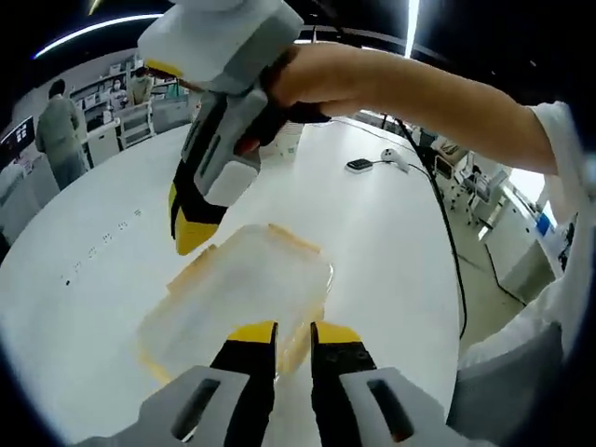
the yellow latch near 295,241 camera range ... 30.1cm
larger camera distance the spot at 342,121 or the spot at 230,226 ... The spot at 342,121
